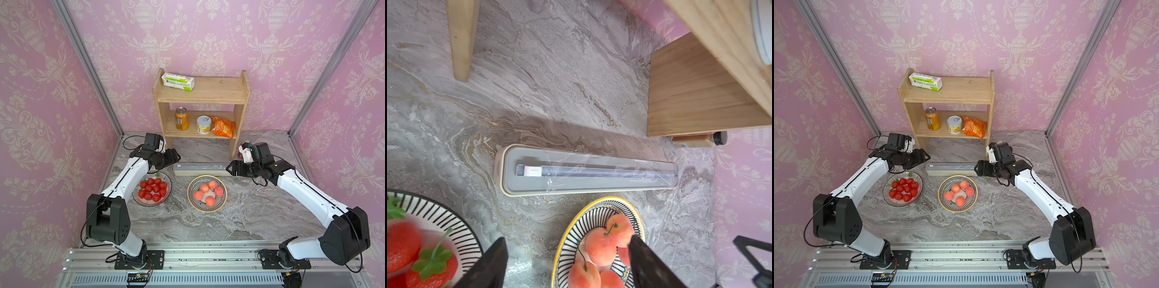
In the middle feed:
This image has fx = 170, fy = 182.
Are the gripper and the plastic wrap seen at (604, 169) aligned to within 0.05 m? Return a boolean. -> False
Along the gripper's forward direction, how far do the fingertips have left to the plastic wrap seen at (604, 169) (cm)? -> 14
